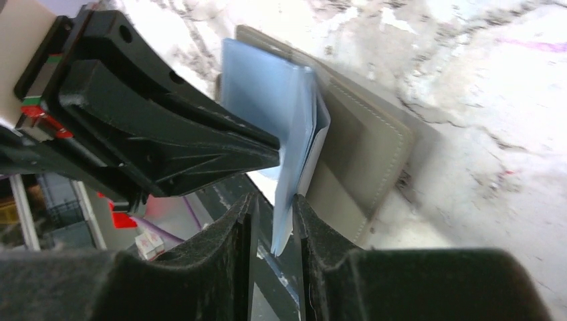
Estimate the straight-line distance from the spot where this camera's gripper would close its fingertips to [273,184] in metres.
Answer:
0.100

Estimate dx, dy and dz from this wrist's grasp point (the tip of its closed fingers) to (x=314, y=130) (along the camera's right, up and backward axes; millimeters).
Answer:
(22, 37, -12)

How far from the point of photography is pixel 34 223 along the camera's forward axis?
1.910 meters

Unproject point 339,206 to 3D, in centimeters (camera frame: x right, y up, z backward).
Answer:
(3.4, -2.8, -18.1)

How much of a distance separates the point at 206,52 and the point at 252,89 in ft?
0.316

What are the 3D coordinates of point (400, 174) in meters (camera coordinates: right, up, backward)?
(0.060, -0.007, -0.151)

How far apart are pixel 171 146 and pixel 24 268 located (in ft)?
0.463

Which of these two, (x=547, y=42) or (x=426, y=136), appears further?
(x=426, y=136)

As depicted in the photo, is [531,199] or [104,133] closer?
[531,199]

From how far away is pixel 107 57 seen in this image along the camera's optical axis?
5.29 inches

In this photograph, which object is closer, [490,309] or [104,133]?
[490,309]

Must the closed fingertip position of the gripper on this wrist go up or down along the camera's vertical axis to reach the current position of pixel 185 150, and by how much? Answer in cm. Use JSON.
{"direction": "up", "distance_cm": 2.6}

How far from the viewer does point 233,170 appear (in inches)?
7.73

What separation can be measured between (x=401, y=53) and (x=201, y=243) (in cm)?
11.8

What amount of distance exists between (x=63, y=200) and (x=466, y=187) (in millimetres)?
2543

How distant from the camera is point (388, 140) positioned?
0.144 metres

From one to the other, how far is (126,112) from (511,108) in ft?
0.514

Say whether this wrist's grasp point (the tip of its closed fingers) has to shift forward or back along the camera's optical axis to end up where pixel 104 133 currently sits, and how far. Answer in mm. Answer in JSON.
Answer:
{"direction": "back", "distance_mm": 18}

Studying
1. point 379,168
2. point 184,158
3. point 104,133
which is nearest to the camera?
point 104,133

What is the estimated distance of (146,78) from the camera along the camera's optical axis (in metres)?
0.145

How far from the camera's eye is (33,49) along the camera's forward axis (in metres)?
0.120

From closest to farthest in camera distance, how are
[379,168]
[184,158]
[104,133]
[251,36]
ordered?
[104,133]
[379,168]
[184,158]
[251,36]

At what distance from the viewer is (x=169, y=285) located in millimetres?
46

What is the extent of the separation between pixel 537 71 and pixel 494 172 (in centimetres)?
4.0

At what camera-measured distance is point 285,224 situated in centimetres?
17.8

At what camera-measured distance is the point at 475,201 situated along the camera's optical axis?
0.416 feet

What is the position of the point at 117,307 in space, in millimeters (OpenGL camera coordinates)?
(-20, -17, -34)
